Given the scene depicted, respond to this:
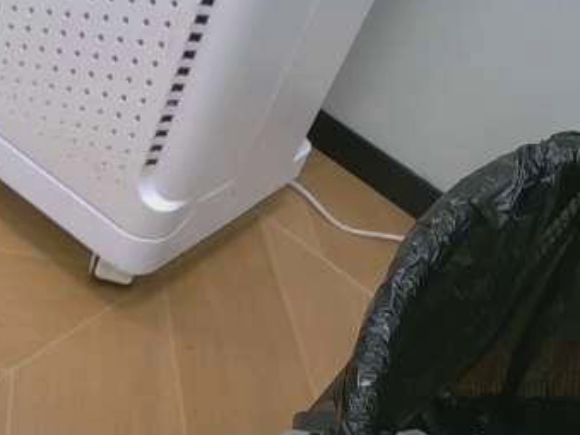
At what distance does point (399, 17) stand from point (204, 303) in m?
0.498

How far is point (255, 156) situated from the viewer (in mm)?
664

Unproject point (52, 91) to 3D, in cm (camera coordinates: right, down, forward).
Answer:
(-19.3, -10.2, 55.9)

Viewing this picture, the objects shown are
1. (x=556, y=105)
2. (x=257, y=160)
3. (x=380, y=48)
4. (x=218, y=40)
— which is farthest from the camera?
(x=380, y=48)

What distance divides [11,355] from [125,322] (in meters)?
0.111

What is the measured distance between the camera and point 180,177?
0.554 m

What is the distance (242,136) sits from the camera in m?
0.596

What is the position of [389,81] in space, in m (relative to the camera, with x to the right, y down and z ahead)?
(0.143, -0.195, 0.978)

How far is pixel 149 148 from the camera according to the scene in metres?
0.534

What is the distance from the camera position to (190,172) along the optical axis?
555 mm

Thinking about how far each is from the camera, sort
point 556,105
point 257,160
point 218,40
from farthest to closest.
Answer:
point 556,105
point 257,160
point 218,40

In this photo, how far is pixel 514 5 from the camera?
2.833 feet

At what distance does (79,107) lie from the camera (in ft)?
1.807

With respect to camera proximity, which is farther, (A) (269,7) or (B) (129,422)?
(B) (129,422)

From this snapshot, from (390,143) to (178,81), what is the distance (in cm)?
55.5

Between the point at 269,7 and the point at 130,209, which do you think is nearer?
the point at 269,7

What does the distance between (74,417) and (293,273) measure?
0.335 metres

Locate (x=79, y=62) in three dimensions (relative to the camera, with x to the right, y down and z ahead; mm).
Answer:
(-163, -120, 534)

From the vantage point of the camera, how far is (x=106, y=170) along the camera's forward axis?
1.840ft

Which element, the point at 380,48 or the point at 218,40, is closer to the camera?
the point at 218,40

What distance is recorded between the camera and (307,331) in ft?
2.404

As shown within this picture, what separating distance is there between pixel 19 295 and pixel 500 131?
2.120 ft

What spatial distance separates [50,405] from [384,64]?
2.163ft
